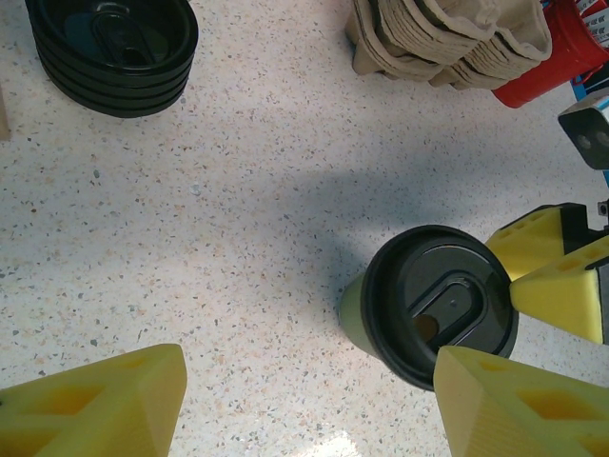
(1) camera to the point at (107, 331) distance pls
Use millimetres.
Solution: approximately 220 mm
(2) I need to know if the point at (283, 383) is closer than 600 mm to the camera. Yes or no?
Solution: yes
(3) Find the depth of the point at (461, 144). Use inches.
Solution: approximately 16.9 in
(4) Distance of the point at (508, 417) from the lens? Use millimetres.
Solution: approximately 60 mm
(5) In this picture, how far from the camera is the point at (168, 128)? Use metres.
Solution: approximately 0.269 m
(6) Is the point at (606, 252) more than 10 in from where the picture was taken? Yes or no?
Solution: no
